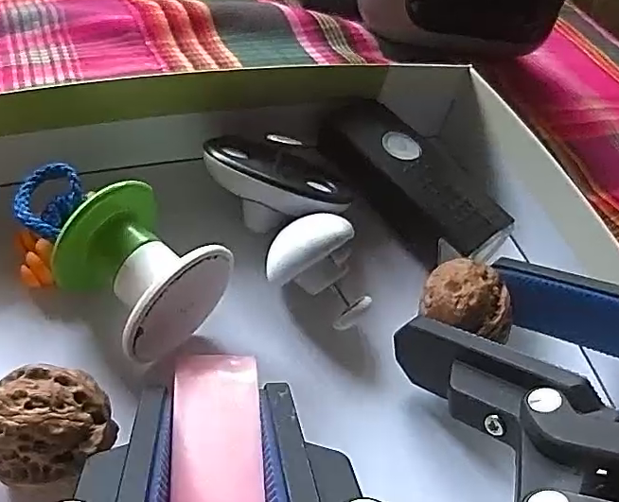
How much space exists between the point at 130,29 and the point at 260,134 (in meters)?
0.093

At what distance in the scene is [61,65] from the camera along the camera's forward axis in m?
0.205

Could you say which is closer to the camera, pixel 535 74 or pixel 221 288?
pixel 221 288

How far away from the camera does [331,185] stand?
0.555 ft

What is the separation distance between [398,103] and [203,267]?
0.364ft

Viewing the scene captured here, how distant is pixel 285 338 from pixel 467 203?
68 mm

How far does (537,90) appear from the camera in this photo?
28.5 centimetres

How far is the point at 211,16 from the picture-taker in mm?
246

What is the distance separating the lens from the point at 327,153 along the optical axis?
19.0 centimetres

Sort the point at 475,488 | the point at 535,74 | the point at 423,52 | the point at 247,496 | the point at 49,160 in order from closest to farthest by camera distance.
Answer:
the point at 247,496
the point at 475,488
the point at 49,160
the point at 423,52
the point at 535,74

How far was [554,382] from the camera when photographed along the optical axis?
11.0cm

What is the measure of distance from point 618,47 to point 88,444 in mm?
438

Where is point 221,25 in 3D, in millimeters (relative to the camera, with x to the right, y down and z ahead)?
(-37, -102, 246)

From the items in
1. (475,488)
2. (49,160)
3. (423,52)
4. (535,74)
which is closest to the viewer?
(475,488)

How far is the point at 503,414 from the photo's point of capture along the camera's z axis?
0.370ft

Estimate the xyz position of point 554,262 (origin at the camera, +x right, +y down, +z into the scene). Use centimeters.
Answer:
(8.2, 0.4, 18.3)

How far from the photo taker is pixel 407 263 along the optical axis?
179 millimetres

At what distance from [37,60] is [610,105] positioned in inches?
11.89

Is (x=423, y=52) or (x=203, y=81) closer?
(x=203, y=81)

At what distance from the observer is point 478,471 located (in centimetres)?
14.0

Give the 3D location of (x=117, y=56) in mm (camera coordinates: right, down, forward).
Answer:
(-76, -80, 218)

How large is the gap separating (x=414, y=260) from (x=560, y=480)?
0.317 feet

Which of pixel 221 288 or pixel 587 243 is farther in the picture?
pixel 587 243
